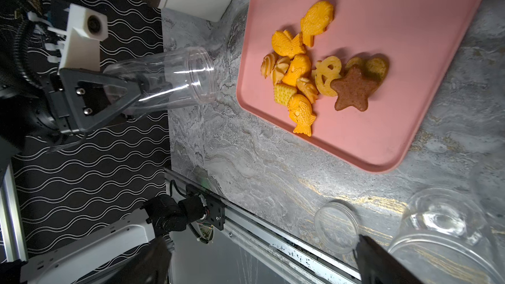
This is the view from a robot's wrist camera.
Does the end effector need a leftward or rightward shift to align with the pink tray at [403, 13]?
=> right
what in-plane offset gets the end effector aligned with the brown star in the wrist cam view
=> right by 103 millimetres and up by 37 millimetres
Tell me the distance between the camera and the pink tray.
=> 211 millimetres
Ignoring left-right and up-down, how far ahead of the fingers along the approach axis is the brown star?
=> 164 millimetres
Would the jaws have to travel up or down in the wrist-cam image to be aimed directly at the pink tray?
=> up
